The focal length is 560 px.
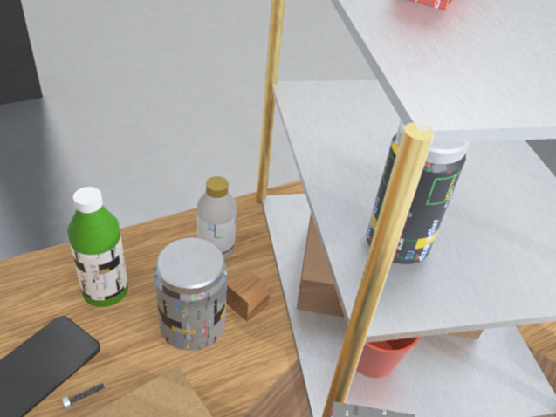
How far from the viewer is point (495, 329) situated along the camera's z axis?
752 mm

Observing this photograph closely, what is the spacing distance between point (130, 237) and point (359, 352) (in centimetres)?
46.8

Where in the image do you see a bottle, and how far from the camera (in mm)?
(97,250), 666 mm

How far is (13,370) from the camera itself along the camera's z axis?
0.653 metres

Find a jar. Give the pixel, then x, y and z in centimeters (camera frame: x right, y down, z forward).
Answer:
(191,293), at (-9.6, 9.5, 62.3)

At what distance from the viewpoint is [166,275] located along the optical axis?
62.5 centimetres

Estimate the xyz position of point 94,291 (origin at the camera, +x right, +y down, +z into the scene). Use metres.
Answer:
(-0.233, 0.106, 0.715)

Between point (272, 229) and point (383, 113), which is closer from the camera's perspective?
point (383, 113)

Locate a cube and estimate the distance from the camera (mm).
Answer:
(248, 295), 721 mm

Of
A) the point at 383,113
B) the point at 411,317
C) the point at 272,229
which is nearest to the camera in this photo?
the point at 411,317

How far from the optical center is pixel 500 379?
69.5 cm

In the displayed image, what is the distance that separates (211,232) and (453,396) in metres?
0.374

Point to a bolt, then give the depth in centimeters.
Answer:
(81, 395), 63.5 centimeters

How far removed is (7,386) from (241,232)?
1.222 ft

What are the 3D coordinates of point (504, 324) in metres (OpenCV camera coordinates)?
(0.204, 0.105, 0.501)

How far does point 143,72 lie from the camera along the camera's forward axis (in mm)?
2547

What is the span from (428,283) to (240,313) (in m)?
0.298

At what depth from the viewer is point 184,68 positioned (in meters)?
2.608

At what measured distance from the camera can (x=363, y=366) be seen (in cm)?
66.7

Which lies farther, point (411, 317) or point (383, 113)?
point (383, 113)

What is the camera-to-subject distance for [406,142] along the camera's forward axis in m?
0.327
